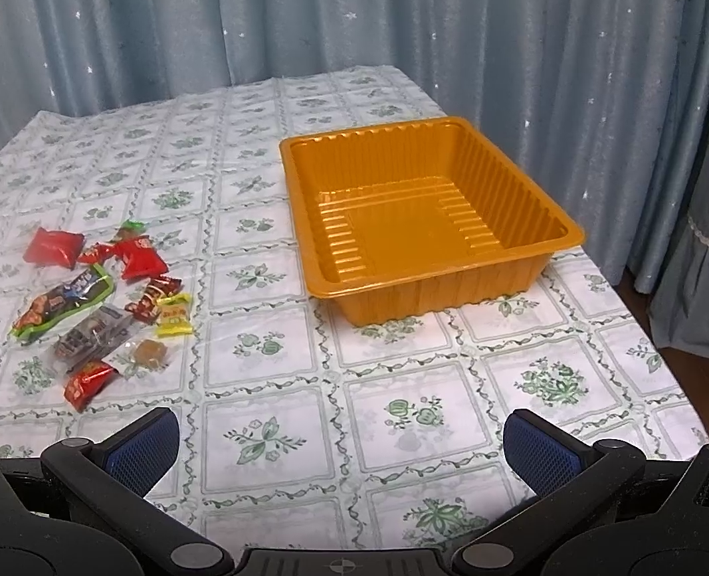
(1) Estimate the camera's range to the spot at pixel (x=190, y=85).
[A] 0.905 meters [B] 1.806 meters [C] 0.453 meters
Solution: A
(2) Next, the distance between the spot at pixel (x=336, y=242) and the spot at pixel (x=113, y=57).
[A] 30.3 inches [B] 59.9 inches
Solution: A
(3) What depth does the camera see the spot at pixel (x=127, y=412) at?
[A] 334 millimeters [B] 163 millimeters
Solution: A
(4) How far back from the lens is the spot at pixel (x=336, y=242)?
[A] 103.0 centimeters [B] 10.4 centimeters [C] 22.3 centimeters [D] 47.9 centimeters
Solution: D
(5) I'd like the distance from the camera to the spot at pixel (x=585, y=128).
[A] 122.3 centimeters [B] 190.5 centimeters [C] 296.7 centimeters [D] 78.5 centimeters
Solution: A
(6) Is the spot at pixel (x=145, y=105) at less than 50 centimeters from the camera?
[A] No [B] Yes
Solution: A
